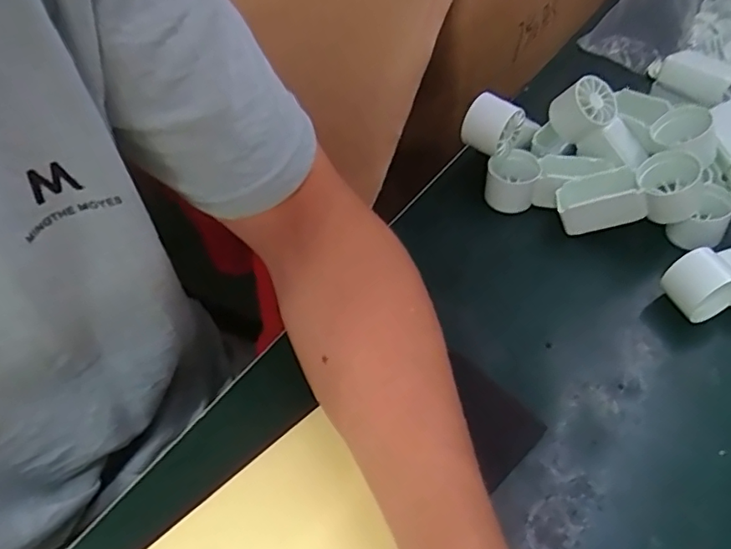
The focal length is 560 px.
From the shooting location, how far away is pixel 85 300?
0.295 m

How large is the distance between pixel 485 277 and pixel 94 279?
0.253 metres

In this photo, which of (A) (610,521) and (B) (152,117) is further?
(A) (610,521)

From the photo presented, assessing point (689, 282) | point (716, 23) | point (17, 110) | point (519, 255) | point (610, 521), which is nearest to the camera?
point (17, 110)

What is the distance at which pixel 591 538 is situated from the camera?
280 millimetres

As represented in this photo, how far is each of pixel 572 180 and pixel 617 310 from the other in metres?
0.097

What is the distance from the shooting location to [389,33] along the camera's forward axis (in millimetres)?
409

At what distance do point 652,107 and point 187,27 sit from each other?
1.091 ft

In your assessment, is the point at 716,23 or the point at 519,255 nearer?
the point at 519,255

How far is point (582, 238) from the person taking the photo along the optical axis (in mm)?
407

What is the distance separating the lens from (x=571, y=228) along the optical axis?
16.02 inches

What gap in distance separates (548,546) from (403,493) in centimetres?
9.4

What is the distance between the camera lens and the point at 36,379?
0.298 metres

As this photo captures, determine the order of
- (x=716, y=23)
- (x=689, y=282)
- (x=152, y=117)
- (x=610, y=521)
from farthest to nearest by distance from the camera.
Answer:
(x=716, y=23) → (x=689, y=282) → (x=610, y=521) → (x=152, y=117)

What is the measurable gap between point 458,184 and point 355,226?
0.140 meters

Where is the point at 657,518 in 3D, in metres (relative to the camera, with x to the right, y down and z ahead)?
(0.155, 0.129, 0.283)

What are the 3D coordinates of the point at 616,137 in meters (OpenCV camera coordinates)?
(0.187, -0.101, 0.409)

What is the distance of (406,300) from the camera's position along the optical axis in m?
0.305

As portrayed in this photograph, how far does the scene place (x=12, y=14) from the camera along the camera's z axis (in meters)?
0.204

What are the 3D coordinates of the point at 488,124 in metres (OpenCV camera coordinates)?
(0.088, -0.107, 0.399)

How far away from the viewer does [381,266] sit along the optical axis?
0.316m

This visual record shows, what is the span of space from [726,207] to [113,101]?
1.269 feet

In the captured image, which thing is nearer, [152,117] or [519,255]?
[152,117]
